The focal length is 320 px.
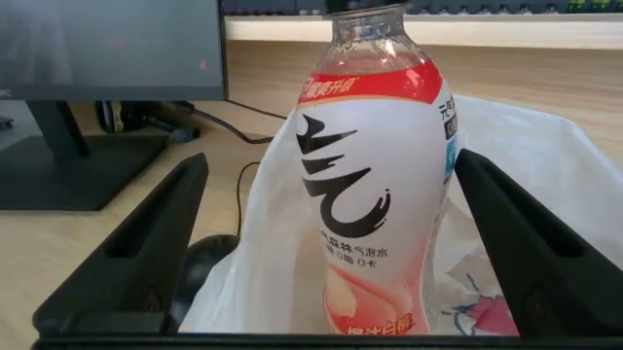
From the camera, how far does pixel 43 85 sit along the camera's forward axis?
0.357 m

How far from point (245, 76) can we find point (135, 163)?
18.3cm

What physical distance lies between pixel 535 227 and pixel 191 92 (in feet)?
1.089

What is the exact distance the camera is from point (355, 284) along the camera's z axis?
13.0cm

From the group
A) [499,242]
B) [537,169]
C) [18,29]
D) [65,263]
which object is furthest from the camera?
[18,29]

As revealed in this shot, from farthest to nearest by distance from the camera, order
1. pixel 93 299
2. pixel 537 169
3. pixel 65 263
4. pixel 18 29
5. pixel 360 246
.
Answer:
pixel 18 29 > pixel 65 263 > pixel 537 169 > pixel 360 246 > pixel 93 299

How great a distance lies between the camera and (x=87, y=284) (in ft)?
0.216

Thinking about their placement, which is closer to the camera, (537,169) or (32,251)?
(537,169)

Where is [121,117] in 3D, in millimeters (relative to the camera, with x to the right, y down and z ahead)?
(-303, -93, 519)

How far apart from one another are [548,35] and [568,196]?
107mm

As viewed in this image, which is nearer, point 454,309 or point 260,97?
point 454,309

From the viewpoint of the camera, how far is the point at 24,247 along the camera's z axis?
0.295m

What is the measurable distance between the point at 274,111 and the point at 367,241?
0.367m

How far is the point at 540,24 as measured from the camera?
0.211 metres

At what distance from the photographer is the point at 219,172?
417mm

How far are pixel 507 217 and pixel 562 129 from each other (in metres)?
0.140

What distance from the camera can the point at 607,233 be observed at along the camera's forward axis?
20.0cm

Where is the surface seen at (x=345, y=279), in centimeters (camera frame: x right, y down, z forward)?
(1.5, 4.4, 13.3)

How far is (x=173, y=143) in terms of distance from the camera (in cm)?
49.4

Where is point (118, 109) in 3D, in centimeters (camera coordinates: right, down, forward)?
(-30.5, -10.4, 51.4)

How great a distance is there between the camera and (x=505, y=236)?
0.091 meters

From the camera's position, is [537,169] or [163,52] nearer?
[537,169]

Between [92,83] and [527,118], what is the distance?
40.5 cm
